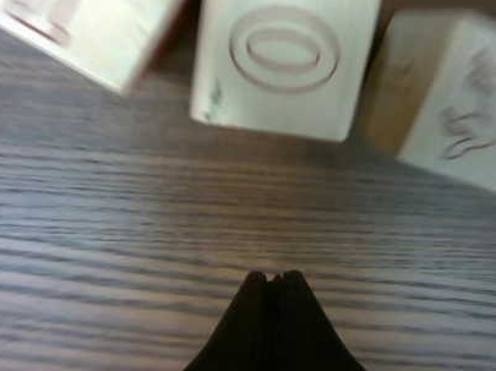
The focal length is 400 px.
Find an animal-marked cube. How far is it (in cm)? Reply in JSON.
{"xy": [465, 81], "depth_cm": 7.5}
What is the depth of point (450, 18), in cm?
7.5
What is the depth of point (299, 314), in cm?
7.0
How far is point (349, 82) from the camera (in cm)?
7.2
